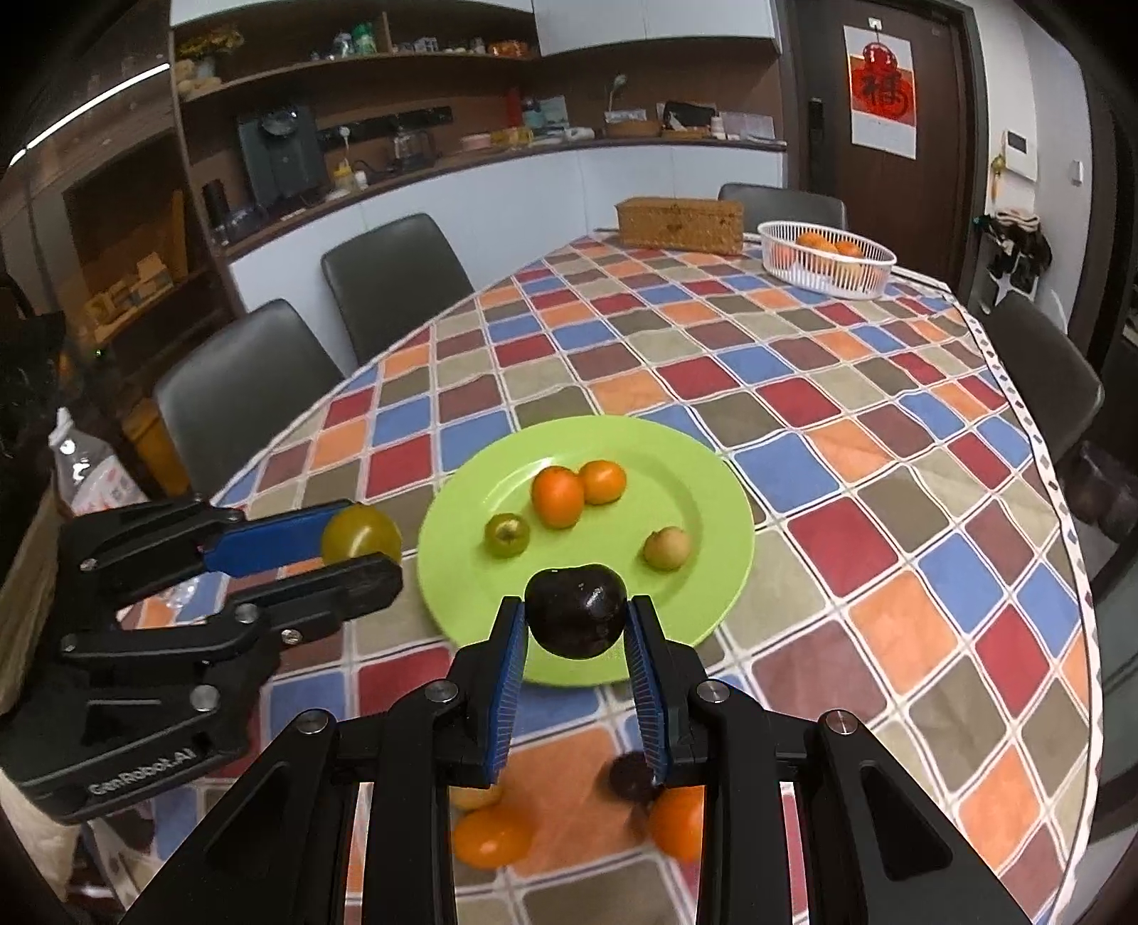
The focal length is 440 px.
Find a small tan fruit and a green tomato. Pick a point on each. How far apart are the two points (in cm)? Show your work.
Small tan fruit: at (666, 551), depth ≈ 25.2 cm
Green tomato: at (507, 531), depth ≈ 27.3 cm
Offset in the image plane ≈ 9.6 cm
Depth offset = 27.3 − 25.2 = 2.1 cm
Straight-line distance = √(offset in the image plane² + depth offset²) = √(9.6² + 2.1²) = 9.8 cm
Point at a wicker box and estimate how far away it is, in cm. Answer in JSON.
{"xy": [709, 226], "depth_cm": 71.1}
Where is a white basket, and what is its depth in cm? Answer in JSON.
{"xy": [831, 274], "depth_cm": 57.7}
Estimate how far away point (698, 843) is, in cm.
13.3
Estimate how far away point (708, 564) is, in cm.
25.1
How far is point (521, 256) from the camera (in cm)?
147.3
